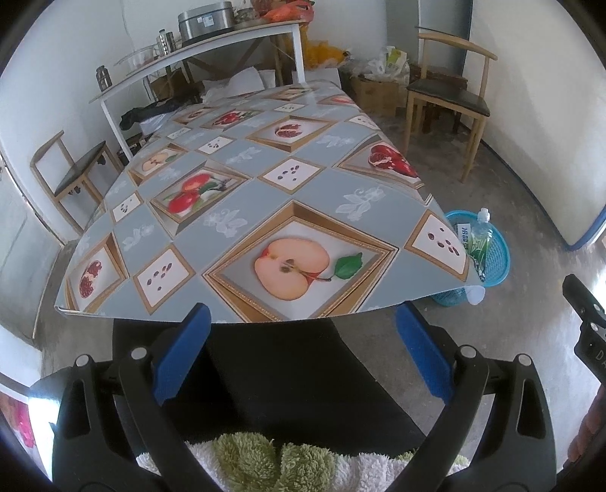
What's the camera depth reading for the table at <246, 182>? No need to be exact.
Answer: 30 cm
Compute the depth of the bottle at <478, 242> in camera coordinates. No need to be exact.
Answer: 51 cm
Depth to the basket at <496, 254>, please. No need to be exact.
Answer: 51 cm
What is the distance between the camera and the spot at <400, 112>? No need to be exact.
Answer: 150 cm
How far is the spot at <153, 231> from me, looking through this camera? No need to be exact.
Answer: 27 cm
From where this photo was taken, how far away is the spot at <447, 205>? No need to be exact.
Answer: 89 cm
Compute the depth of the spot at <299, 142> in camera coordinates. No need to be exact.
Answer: 36 cm
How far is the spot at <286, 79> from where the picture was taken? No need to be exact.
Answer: 147 cm
